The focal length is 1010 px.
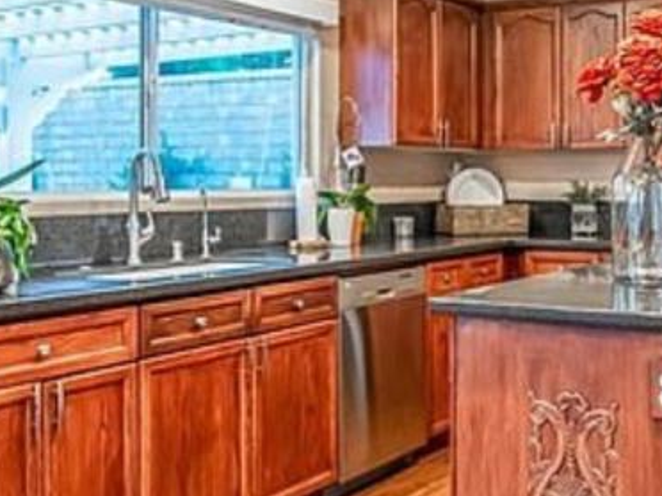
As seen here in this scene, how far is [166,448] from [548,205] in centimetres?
305

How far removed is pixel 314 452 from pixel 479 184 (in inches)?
91.0

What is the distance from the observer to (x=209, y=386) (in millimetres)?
3357

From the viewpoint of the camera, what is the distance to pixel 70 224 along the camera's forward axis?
376 centimetres

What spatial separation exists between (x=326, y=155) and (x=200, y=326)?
1.83m

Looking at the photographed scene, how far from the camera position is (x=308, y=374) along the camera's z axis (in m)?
3.75

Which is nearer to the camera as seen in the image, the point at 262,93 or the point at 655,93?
the point at 655,93

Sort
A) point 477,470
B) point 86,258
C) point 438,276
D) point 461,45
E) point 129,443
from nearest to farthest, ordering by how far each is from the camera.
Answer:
point 477,470, point 129,443, point 86,258, point 438,276, point 461,45

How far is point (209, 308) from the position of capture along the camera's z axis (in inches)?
131

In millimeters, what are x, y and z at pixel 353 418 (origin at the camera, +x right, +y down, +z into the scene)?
(98, 646, 3974)

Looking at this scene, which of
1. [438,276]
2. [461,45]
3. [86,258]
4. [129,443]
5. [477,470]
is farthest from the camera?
[461,45]

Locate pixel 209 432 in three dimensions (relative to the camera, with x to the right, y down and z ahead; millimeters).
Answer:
(-369, 577, 3367)

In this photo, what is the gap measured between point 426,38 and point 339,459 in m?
2.19

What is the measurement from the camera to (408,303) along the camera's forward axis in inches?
168

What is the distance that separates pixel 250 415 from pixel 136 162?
3.39 feet

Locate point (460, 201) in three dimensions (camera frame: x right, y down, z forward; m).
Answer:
(0.72, -0.26, 5.57)

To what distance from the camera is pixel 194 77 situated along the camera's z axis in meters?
4.37

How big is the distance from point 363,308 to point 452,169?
6.54ft

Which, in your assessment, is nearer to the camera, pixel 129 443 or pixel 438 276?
pixel 129 443

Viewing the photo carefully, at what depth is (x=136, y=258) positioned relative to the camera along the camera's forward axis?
384 cm

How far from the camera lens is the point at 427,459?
449 cm

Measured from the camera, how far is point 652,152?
2.69 metres

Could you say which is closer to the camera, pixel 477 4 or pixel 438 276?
pixel 438 276
